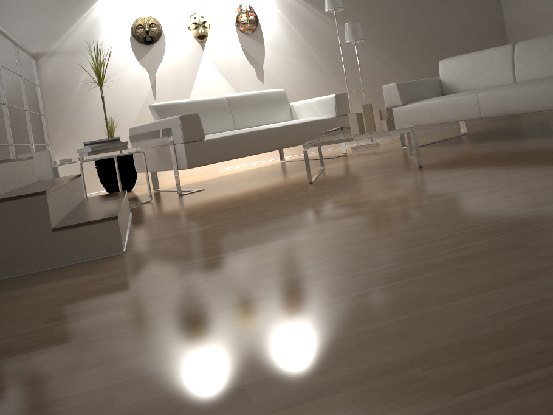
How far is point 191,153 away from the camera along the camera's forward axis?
12.5 ft

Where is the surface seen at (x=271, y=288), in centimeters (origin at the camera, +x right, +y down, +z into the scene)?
(-1, 20, 142)

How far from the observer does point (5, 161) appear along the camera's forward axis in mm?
2528

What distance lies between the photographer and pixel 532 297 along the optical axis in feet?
3.56

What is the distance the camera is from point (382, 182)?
288 cm

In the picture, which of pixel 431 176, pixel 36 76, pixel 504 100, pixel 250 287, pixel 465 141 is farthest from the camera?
pixel 36 76

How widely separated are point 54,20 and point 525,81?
4.46 m

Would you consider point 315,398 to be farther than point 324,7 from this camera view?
No

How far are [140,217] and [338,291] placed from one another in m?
2.06

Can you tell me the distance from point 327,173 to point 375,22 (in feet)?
10.1

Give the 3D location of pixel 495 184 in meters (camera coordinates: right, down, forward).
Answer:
(0.93, -0.10, 2.29)

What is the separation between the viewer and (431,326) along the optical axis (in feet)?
3.39

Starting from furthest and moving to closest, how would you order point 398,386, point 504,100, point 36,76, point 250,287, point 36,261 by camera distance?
point 36,76
point 504,100
point 36,261
point 250,287
point 398,386

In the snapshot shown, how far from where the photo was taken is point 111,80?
5.37 m

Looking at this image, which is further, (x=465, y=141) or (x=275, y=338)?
(x=465, y=141)

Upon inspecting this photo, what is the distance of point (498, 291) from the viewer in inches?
44.9

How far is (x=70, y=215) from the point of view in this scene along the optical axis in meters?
2.48

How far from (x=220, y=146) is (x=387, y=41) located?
10.2 feet

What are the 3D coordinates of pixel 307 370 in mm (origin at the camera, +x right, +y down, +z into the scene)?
(51, 268, 949)

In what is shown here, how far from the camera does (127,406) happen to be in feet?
3.07

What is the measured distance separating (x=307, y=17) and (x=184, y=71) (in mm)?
1532

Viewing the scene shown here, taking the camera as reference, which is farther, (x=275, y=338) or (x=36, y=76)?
(x=36, y=76)

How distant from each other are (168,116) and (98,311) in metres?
3.10
